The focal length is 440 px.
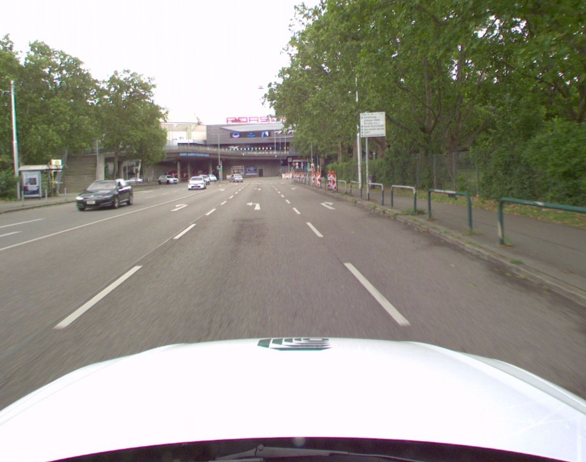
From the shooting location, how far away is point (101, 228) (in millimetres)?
12375

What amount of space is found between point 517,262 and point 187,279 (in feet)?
16.2

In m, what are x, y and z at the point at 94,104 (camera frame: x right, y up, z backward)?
(-27.47, 17.23, -57.84)

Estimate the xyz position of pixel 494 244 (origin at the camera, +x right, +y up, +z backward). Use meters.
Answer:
(3.74, -0.22, -8.30)

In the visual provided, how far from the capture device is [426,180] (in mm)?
23847

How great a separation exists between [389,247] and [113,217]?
11154mm

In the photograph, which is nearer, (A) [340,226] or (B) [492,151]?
(A) [340,226]

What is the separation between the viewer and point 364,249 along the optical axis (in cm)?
875

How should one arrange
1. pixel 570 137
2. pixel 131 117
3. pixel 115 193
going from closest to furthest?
pixel 570 137
pixel 115 193
pixel 131 117

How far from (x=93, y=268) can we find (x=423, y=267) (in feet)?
17.3

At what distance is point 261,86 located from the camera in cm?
3268

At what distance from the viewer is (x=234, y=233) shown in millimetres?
11078

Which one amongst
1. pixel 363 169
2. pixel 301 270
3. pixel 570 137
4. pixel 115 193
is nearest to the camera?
pixel 301 270

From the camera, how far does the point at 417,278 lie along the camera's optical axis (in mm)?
6416

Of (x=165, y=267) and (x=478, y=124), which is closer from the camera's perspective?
(x=165, y=267)

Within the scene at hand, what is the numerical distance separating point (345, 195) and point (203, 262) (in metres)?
19.0

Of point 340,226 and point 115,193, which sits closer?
point 340,226

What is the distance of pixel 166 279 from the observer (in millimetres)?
6416

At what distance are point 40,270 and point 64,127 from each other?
4328 centimetres

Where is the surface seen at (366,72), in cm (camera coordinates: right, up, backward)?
(246, 526, -1411)

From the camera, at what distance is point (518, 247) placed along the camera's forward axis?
25.9ft

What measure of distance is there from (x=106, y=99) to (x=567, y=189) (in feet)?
190

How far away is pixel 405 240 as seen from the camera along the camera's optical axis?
9.78m
